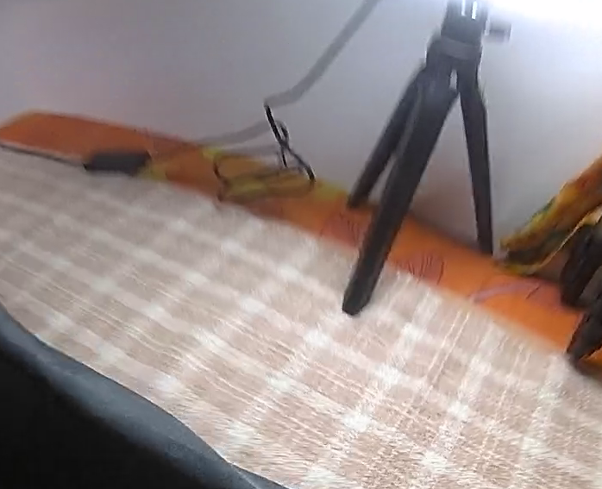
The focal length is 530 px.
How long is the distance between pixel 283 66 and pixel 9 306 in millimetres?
274

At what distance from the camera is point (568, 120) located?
0.323 metres

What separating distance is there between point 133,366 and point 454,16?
0.914 feet

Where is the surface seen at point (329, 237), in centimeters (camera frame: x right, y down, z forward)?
(2.1, -0.5, 38.9)

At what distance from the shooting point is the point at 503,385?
288mm

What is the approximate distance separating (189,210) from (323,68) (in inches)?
5.90

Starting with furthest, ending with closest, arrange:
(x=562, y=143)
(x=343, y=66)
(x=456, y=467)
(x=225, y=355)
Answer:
(x=343, y=66) → (x=562, y=143) → (x=225, y=355) → (x=456, y=467)

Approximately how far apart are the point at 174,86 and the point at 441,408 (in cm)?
39.0

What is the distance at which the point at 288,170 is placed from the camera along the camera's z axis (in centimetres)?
45.9

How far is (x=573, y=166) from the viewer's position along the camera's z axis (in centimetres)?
33.8

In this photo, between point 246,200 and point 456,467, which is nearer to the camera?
point 456,467

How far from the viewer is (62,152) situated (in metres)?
0.494

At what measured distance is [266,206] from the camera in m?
0.414

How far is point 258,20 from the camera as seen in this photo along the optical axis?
0.416m

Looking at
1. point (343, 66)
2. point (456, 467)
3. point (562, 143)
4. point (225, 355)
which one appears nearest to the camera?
point (456, 467)

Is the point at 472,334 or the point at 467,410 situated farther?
the point at 472,334

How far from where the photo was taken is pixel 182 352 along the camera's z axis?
28.9 cm

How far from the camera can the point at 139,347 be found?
0.947 feet

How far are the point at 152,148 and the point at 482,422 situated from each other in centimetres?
37.7

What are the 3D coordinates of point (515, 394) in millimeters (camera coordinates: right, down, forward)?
(125, 82, 283)

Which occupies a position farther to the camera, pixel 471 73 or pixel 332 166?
pixel 332 166

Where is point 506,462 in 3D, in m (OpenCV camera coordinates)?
(0.108, 0.109, 0.244)

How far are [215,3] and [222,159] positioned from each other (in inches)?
5.65
